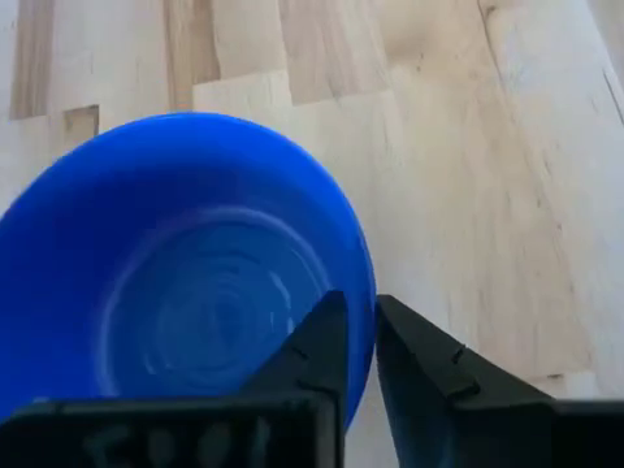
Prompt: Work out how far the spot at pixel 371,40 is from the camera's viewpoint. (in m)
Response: It's about 0.186 m away.

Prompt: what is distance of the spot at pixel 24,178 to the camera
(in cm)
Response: 18.6 cm or so.

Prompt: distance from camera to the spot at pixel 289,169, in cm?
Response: The camera is 13.0 cm from the spot at pixel 289,169.

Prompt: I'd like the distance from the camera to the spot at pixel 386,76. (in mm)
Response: Roughly 180 mm from the viewpoint.

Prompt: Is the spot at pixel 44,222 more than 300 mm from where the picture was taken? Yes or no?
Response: no

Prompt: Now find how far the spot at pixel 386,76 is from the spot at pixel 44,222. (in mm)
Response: Approximately 140 mm.

